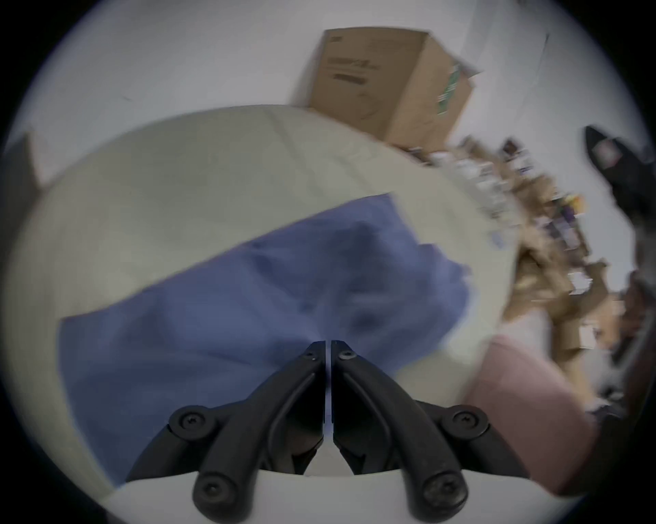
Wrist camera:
(1) How far is point <245, 217> located from point <262, 98> in inches?
Solution: 37.3 in
(2) How far is point <492, 327> located from point <254, 346> in inches?
Solution: 12.5 in
(3) How far is point <335, 123> located from point <214, 381> in inches?
Solution: 33.3 in
(4) How far is point <245, 217> from where the picture was taken in inches?
Solution: 8.4 in
(5) Which one is closer up, point <214, 381> or point <262, 98>?
Solution: point <214, 381>
